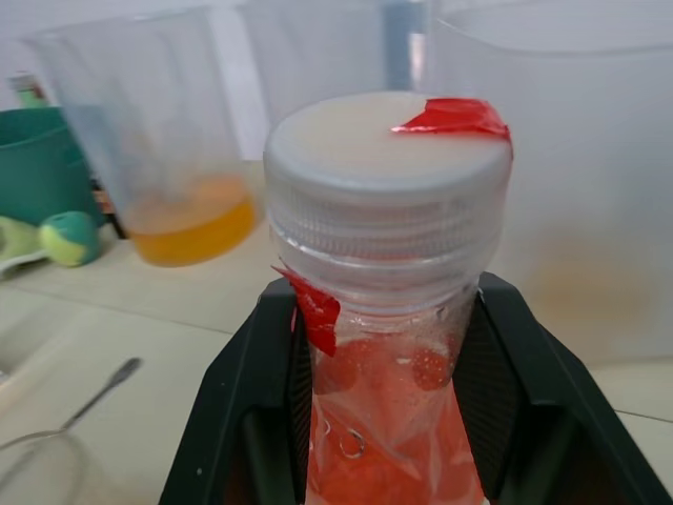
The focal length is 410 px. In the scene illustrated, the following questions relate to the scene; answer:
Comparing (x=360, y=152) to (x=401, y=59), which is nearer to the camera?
(x=360, y=152)

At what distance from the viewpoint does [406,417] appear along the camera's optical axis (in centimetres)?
8.2

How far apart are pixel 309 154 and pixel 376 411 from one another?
51 mm

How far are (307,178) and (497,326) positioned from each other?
1.48 inches

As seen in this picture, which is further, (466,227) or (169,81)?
(169,81)

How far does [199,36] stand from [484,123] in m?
0.43

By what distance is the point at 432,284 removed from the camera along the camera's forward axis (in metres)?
0.06

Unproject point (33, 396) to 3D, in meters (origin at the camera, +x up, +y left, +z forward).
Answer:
(-0.128, 0.266, 0.352)

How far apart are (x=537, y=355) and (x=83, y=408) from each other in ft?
1.25

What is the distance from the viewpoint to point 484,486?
0.231ft

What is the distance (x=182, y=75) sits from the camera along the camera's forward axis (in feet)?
1.33

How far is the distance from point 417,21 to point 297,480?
1.179 feet

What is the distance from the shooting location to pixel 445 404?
0.08m

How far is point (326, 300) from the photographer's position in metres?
0.07

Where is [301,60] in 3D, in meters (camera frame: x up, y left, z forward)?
(0.160, 0.032, 0.348)

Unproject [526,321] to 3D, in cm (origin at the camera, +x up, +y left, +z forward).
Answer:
(-1.2, -3.0, 6.6)

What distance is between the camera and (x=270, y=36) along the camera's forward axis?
34.8 centimetres

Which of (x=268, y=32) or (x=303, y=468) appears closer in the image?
(x=303, y=468)

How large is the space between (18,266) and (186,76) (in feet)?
1.15

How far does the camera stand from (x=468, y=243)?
6.0 centimetres

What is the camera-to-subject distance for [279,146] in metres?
0.07
